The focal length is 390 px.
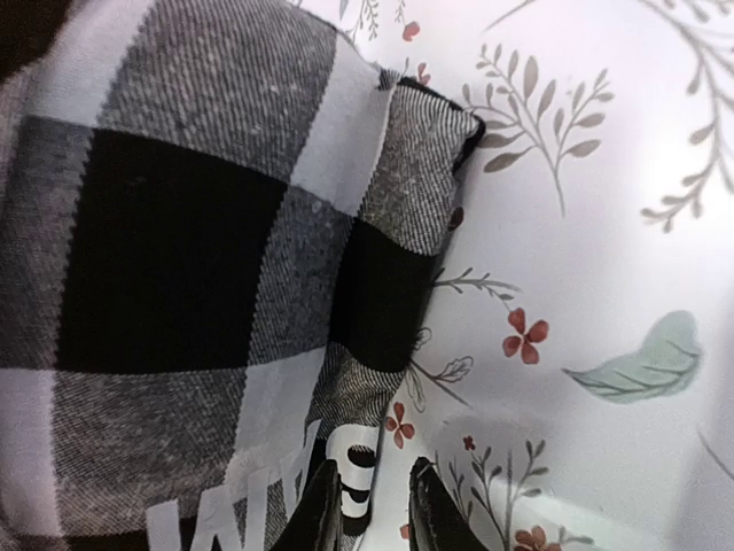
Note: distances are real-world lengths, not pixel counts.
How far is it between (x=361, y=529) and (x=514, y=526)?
7.0cm

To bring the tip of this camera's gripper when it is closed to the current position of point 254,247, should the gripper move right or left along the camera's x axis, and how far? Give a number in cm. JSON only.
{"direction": "left", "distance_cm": 2.4}

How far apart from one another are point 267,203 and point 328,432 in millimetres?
83

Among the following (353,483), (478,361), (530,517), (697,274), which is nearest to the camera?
(697,274)

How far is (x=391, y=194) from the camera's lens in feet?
0.323

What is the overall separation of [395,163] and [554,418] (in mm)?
71

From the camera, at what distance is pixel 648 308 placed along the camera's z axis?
56mm

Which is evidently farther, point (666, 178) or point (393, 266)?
point (393, 266)

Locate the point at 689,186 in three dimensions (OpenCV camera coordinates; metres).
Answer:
(0.055, -0.015, 0.050)

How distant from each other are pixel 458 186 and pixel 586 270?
0.045 m

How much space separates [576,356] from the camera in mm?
69

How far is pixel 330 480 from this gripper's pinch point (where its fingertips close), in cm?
1.6

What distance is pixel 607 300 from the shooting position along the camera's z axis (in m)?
0.064

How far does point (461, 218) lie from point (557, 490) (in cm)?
7.1

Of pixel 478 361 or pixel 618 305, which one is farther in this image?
pixel 478 361

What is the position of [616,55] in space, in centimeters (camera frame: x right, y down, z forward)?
(5.2, -4.5, 6.1)

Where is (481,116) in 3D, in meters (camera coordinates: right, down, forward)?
(0.030, -0.042, 0.097)

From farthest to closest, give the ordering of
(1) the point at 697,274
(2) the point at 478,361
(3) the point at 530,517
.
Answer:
(2) the point at 478,361
(3) the point at 530,517
(1) the point at 697,274

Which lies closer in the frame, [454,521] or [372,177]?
[454,521]

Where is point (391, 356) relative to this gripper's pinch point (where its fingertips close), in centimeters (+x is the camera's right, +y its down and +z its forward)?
(0.5, -2.9, 1.6)

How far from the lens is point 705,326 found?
1.84 inches

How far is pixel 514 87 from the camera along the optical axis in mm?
87

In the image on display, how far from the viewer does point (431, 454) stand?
0.102m

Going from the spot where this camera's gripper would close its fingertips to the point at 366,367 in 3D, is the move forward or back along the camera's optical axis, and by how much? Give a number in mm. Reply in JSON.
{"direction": "forward", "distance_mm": 18}

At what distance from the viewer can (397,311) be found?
0.105 m

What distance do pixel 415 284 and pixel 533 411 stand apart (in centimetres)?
4.5

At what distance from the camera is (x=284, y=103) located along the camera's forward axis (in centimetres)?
7.0
